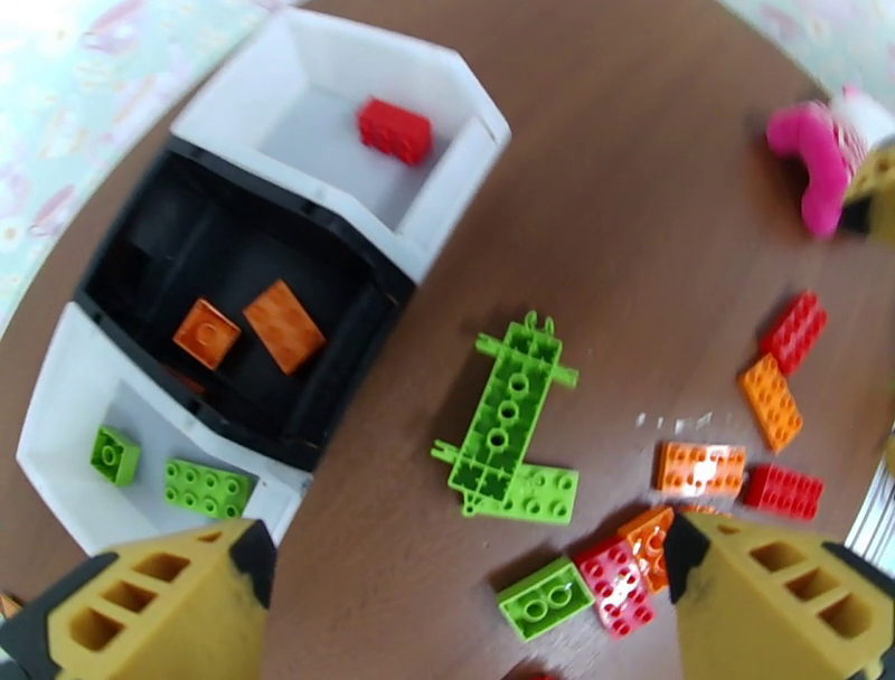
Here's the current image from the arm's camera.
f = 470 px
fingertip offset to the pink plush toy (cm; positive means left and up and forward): -28.8, 10.5, 27.4
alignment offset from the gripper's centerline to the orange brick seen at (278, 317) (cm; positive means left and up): 10.5, -3.0
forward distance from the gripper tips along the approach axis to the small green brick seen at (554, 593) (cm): 8.0
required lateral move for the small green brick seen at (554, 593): right
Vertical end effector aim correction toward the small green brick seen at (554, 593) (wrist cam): down
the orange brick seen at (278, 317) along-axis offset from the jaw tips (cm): 17.5
